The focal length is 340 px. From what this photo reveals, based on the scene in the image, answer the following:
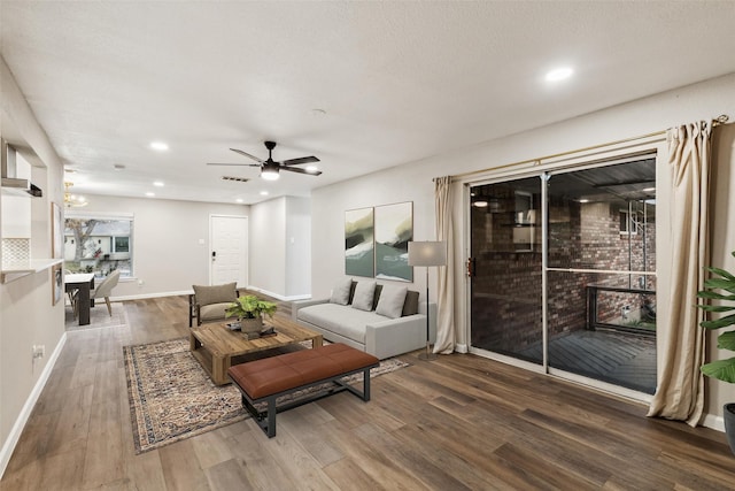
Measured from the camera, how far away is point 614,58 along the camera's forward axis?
2.27 metres

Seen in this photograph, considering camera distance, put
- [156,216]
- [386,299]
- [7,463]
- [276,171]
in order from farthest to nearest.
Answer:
1. [156,216]
2. [386,299]
3. [276,171]
4. [7,463]

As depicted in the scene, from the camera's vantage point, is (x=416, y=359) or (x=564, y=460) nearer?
(x=564, y=460)

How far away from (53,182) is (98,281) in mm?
4564

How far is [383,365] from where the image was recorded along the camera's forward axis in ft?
13.0

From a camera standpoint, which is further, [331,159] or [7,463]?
[331,159]

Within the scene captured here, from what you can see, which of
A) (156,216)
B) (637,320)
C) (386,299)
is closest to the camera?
(637,320)

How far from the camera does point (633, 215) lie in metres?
3.12

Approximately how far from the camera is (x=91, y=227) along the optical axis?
8.02m

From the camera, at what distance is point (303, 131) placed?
145 inches

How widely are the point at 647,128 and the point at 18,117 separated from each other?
5.04 meters

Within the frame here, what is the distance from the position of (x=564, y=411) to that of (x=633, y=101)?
270cm

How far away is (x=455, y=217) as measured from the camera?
4.46 meters

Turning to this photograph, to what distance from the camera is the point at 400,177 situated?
5.23m

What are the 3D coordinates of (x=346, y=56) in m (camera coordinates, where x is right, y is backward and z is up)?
(-0.14, -2.26, 1.24)

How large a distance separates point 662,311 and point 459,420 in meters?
1.91

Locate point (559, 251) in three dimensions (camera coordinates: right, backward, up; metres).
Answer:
(2.02, -3.59, -0.06)

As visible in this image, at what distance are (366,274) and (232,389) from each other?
293 cm

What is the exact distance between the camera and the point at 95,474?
6.90 ft

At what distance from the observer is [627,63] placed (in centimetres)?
234

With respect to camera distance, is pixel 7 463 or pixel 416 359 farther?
pixel 416 359

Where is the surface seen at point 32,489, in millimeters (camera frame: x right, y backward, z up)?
(-1932, -1979, -1405)

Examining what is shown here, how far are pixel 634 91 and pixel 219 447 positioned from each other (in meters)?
4.15
